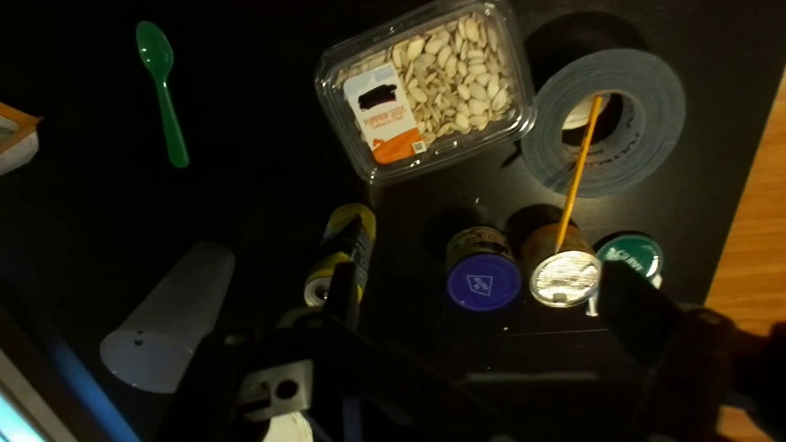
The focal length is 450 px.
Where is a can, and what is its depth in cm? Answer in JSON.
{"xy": [484, 277], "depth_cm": 53.0}
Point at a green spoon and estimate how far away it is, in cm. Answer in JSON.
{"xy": [156, 54], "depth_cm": 45.1}
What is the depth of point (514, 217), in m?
0.552
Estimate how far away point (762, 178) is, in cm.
105.8
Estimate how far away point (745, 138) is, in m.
0.487
